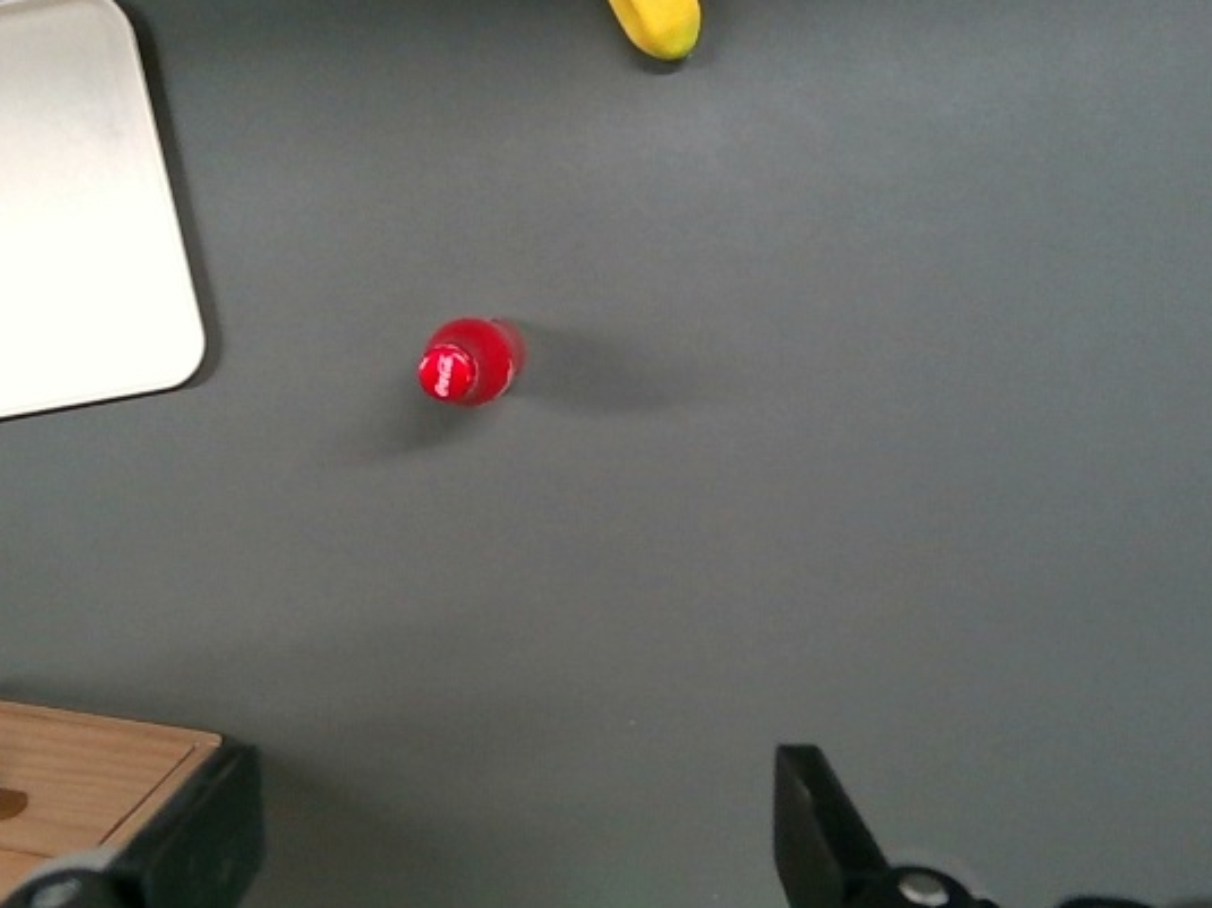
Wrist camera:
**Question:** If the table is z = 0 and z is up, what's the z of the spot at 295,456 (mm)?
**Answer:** Its height is 0 mm.

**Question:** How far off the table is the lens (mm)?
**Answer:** It's 617 mm up.

